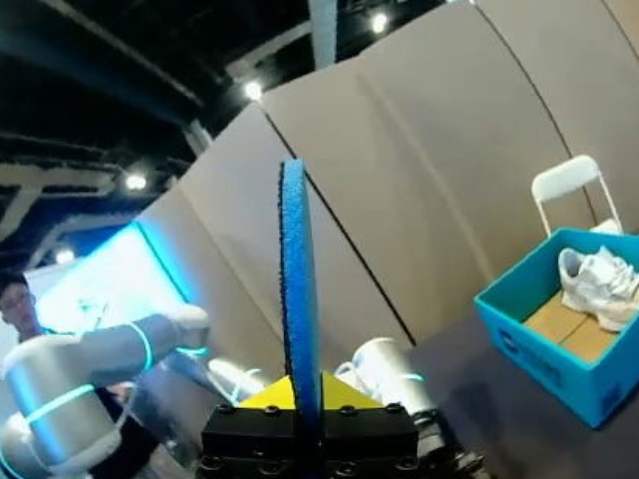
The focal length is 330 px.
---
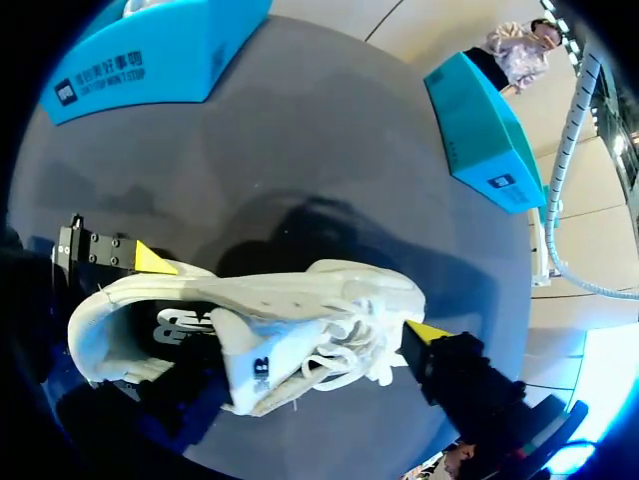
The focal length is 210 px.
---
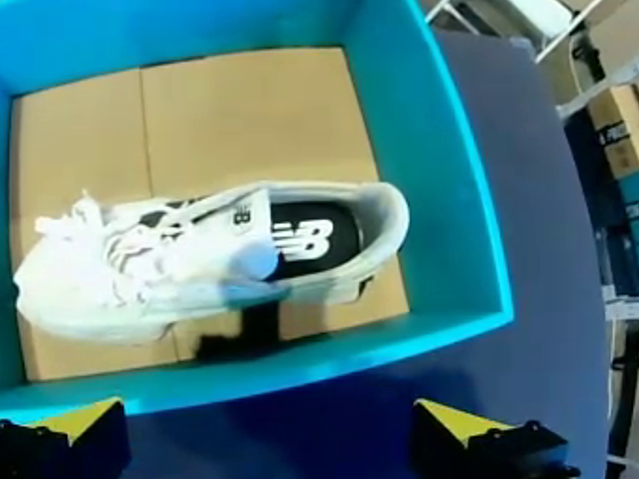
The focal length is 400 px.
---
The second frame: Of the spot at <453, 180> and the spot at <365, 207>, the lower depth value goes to the spot at <365, 207>.
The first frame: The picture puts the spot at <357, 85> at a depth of 5.5 ft.
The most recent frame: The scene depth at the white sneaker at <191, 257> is 0.7 ft.
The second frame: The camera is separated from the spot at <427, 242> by 0.9 ft.
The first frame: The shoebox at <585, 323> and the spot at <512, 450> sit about 1.0 ft from each other.
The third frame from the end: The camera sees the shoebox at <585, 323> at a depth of 1.6 ft.
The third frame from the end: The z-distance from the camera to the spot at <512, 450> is 1.2 ft.
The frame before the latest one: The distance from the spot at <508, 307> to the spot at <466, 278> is 0.9 ft.
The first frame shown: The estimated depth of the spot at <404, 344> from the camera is 5.6 ft.
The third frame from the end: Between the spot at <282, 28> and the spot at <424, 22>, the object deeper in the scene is the spot at <282, 28>.
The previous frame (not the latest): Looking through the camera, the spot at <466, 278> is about 1.1 ft away.
